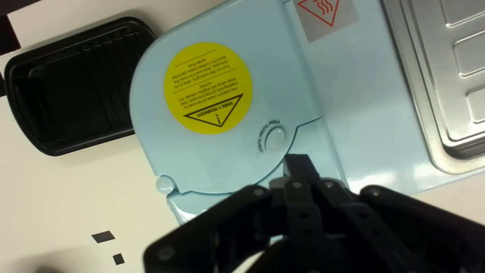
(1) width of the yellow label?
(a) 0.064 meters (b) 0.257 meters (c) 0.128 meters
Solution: (a)
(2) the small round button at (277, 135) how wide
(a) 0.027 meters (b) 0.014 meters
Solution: (b)
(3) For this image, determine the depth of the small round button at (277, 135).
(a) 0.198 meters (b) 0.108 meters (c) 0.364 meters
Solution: (a)
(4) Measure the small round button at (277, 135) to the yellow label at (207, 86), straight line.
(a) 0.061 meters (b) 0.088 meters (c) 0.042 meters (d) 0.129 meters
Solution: (a)
